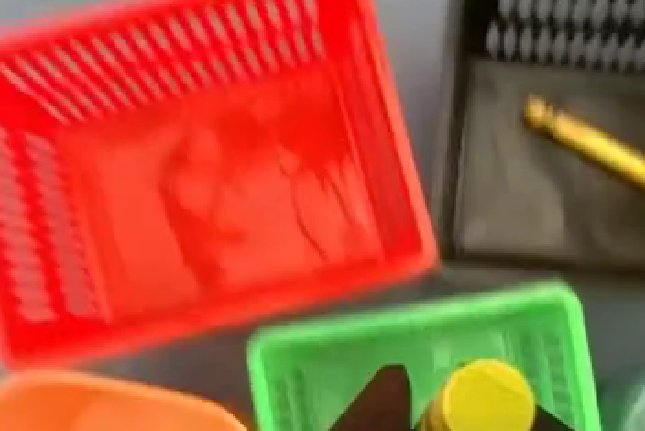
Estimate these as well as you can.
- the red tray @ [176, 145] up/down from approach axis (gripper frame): up: 0.028 metres
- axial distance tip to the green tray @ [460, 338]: 0.135 metres
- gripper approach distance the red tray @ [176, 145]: 0.164 metres
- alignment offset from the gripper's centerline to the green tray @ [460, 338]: right: 0.026 metres; down: 0.048 metres
